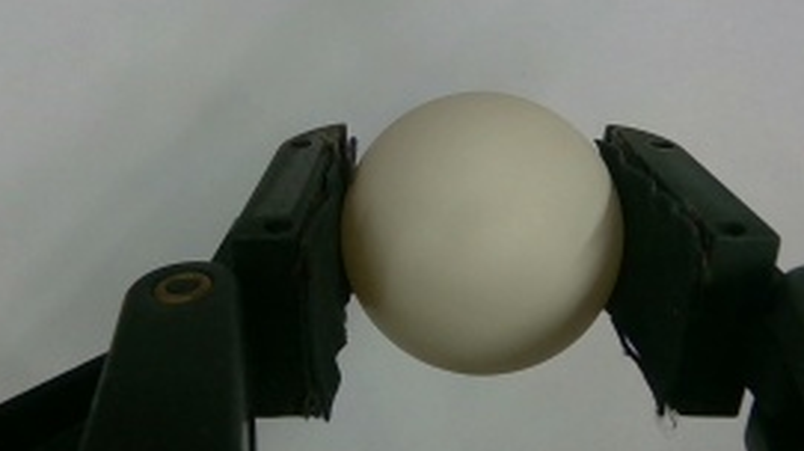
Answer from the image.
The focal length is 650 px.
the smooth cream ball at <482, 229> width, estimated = 4 centimeters
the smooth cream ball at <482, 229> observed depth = 8 centimeters
